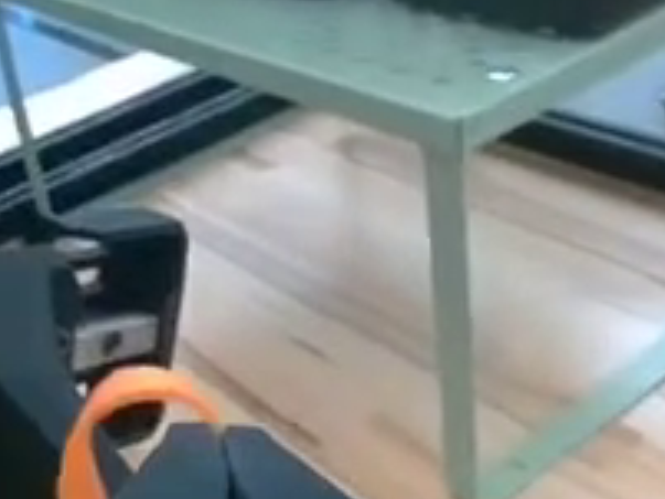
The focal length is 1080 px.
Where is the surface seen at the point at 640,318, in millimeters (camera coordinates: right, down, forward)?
(126, 30, 484)

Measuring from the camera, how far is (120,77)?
74.6cm

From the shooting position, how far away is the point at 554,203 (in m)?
0.58

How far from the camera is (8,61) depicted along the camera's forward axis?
54.5 centimetres

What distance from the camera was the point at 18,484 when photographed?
16.9 cm

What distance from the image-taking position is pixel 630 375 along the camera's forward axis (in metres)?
0.45

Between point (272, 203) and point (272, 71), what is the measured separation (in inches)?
9.33

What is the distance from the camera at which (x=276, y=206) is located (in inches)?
23.70

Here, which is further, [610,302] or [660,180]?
[660,180]

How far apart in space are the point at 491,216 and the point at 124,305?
350 millimetres

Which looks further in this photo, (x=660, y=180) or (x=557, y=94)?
(x=660, y=180)

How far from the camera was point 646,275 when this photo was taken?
513 millimetres

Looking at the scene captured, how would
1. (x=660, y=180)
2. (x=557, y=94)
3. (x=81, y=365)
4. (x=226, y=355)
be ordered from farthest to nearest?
(x=660, y=180) → (x=226, y=355) → (x=557, y=94) → (x=81, y=365)

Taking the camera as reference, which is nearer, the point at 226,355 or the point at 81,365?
the point at 81,365

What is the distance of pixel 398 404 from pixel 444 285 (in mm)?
110

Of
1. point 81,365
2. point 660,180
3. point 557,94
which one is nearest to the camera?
point 81,365

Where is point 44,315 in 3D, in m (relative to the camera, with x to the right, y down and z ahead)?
(-0.052, 0.012, 0.188)

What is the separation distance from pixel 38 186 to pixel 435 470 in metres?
0.29

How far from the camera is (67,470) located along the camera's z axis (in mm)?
158

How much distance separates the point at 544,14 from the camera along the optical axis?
358mm

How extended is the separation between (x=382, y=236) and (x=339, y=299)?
5.8 cm

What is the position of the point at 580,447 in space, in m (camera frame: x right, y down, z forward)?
(0.089, 0.074, 0.419)

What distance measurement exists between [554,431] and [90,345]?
0.24 metres
